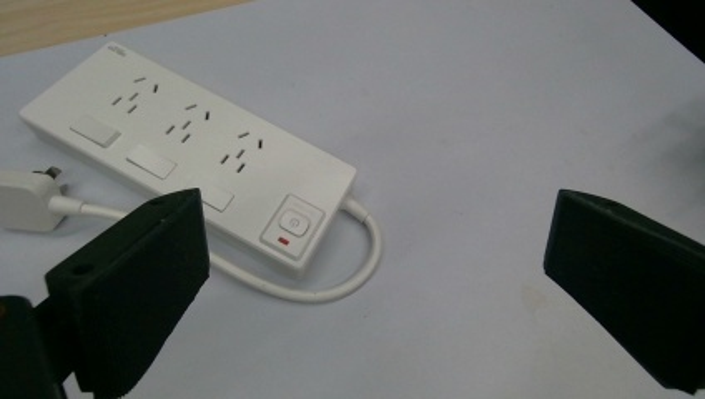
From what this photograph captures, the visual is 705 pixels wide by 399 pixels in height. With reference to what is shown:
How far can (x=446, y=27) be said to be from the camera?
378 mm

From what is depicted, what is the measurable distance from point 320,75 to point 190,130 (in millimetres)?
127

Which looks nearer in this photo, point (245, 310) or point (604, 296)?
point (604, 296)

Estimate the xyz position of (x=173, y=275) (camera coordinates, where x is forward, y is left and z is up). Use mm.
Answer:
(77, 38, -16)

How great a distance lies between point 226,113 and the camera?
26.0 centimetres

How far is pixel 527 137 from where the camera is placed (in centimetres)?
33.3

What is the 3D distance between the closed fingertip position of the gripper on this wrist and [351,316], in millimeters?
147

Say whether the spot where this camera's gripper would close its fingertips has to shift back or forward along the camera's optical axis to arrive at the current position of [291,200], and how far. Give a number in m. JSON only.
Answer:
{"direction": "forward", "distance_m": 0.126}

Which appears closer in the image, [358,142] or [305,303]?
[305,303]

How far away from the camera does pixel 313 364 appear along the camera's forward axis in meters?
0.22

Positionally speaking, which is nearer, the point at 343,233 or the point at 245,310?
the point at 245,310

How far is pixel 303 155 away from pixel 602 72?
0.36 metres

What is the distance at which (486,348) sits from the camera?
24.4cm

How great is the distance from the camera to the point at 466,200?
0.956ft

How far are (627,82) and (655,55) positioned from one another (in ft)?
0.26

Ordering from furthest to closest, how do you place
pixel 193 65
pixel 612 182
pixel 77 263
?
pixel 612 182, pixel 193 65, pixel 77 263

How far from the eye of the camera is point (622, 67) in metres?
0.41

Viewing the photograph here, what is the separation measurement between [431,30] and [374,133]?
151 millimetres

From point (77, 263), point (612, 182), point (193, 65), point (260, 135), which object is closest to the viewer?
point (77, 263)

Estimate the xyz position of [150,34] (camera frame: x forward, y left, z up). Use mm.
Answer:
(311, 176, 144)

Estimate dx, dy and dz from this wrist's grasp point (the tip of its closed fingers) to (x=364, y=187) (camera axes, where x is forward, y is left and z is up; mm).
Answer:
(169, 0, 12)

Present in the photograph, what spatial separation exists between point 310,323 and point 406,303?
67 mm

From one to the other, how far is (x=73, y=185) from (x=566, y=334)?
0.36m

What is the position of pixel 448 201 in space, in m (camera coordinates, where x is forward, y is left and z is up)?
(0.288, -0.076, -0.002)

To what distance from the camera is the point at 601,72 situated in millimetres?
398

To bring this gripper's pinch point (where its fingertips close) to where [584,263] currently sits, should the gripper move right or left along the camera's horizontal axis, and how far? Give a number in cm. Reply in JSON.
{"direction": "right", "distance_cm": 4.4}

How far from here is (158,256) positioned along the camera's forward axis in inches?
2.85
